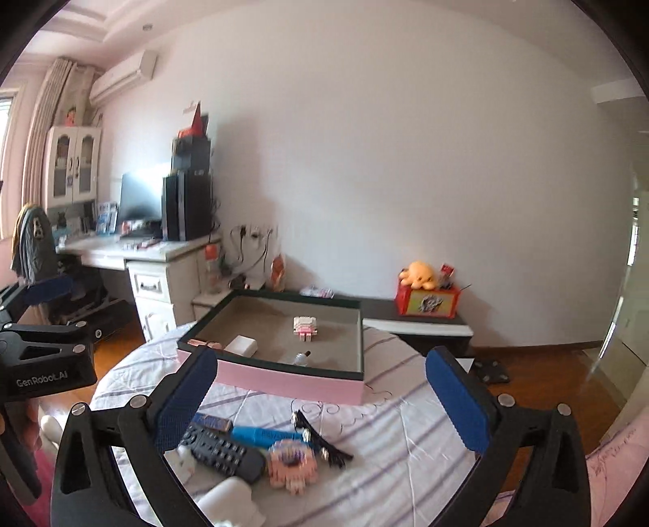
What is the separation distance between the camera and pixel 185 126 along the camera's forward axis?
106.1 cm

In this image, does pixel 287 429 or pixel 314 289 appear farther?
pixel 314 289

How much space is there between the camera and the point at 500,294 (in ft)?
4.526

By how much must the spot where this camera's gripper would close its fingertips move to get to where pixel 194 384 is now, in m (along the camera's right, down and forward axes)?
(-0.050, 0.005, -0.047)

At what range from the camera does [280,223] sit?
4.697 feet

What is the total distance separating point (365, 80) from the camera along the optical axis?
1111 mm

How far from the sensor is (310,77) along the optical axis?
1140 mm

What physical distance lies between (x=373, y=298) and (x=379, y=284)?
0.297 ft

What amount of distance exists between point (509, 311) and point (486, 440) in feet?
6.194

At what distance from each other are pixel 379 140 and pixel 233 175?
0.879m

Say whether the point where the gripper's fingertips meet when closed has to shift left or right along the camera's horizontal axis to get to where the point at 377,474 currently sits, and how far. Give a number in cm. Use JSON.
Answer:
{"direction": "right", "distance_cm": 6.2}

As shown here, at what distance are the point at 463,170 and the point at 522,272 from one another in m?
0.821

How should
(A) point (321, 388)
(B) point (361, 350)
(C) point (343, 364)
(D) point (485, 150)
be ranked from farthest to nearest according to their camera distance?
(D) point (485, 150) → (C) point (343, 364) → (B) point (361, 350) → (A) point (321, 388)

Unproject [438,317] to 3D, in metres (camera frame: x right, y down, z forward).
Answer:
(0.649, 0.217, 1.255)

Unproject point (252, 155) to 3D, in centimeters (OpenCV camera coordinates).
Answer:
(-40.0, -72.4, 132.5)

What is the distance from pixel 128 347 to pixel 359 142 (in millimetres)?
2020

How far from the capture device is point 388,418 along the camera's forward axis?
286 mm

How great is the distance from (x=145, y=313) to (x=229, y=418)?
1.165 m

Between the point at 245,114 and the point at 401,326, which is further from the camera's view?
the point at 245,114

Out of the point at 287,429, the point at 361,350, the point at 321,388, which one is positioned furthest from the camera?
the point at 361,350

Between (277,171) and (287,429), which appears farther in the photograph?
(277,171)

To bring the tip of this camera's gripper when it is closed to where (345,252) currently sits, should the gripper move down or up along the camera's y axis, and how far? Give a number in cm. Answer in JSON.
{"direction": "up", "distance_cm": 18.0}

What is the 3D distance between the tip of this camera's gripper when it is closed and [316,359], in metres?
0.298

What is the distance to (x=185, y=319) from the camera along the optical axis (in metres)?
1.166

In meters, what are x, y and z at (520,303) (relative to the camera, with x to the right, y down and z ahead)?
(1.447, 0.186, 1.373)

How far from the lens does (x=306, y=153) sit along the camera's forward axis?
4.239ft

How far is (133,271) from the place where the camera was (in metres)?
1.019
